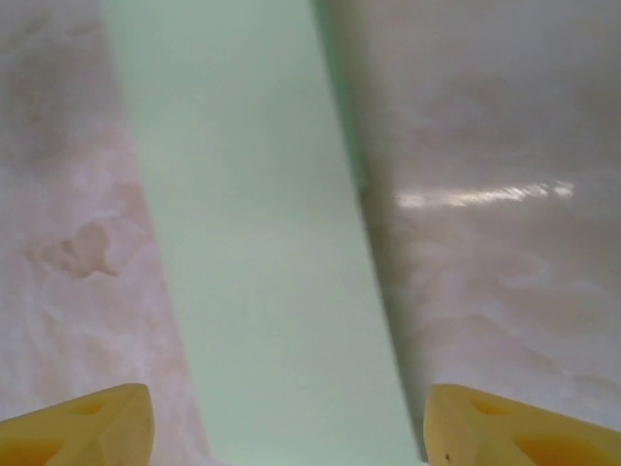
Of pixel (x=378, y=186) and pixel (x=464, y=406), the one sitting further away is pixel (x=378, y=186).
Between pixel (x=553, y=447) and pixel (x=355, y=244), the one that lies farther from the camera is pixel (x=355, y=244).
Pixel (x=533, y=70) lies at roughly 12.6 centimetres from the camera.
